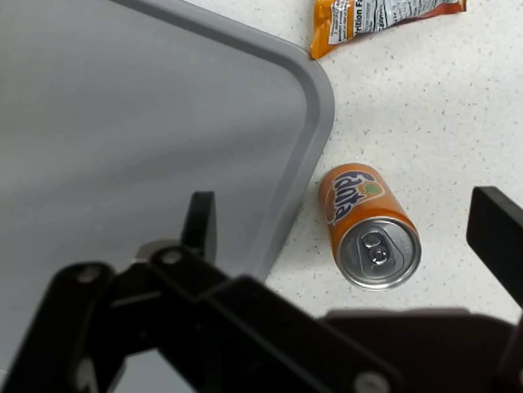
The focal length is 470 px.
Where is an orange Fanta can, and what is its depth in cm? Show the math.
Pixel: (363, 206)
Edges: (330, 236), (407, 215)
Span in pixels = √((407 − 330)² + (236 − 215)²) = 80 px
Real span ≈ 5.0 cm
Depth = focal length × real span ÷ span in pixels = 470 × 5.0 ÷ 80 = 29.4 cm
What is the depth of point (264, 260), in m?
0.403
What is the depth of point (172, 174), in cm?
39.7
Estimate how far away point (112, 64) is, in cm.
37.1
